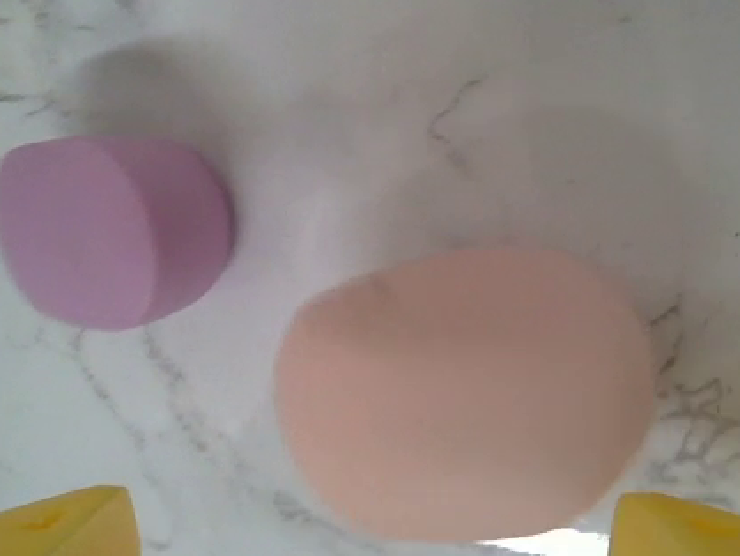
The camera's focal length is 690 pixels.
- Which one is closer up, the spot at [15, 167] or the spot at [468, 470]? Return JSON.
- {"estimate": "spot at [468, 470]"}
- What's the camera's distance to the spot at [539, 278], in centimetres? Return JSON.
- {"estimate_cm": 9.0}
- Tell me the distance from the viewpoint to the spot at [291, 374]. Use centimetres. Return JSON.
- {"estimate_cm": 11.2}
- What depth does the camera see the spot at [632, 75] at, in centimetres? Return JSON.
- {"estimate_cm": 9.6}
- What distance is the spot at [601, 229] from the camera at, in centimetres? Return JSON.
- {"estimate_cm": 10.4}
